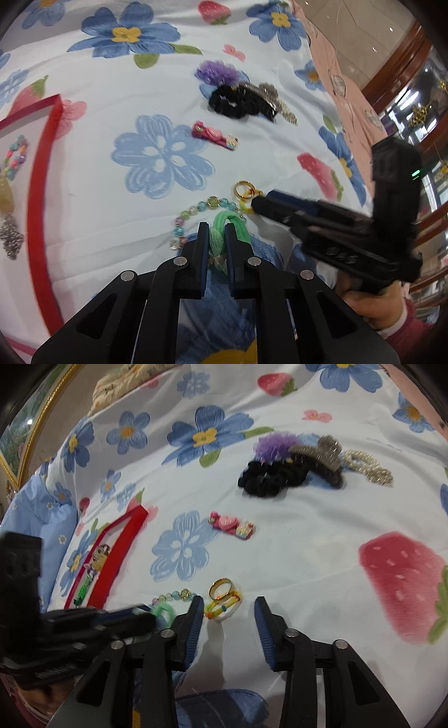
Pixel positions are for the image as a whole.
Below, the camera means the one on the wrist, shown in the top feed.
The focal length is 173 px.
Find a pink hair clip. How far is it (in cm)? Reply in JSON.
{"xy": [214, 135], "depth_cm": 20.1}
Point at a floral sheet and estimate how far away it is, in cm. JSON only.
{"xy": [112, 84], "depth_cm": 19.0}
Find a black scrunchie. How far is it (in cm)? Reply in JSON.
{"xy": [232, 102], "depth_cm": 23.5}
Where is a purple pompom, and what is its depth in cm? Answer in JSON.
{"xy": [216, 72], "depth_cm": 26.3}
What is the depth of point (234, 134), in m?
0.22
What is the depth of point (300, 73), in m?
0.44
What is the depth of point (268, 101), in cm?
26.3
